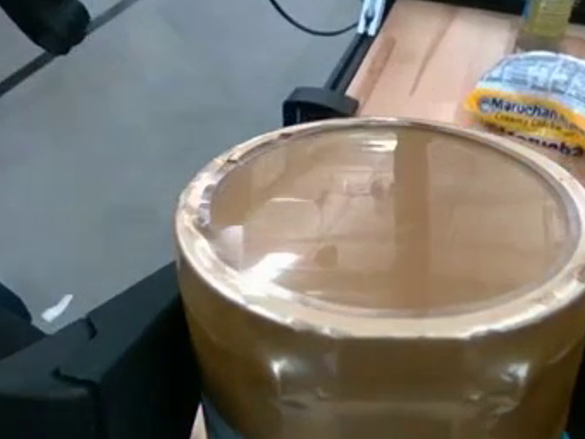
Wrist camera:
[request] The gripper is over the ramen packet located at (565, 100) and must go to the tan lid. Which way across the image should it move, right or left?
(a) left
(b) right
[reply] (a)
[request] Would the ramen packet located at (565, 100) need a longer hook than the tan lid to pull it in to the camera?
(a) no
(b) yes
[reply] (b)
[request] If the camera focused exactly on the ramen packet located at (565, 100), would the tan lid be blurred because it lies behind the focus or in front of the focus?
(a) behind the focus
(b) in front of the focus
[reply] (b)
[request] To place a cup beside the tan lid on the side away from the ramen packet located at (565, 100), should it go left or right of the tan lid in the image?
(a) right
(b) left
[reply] (b)
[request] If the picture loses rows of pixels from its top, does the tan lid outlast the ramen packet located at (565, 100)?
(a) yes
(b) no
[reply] (a)
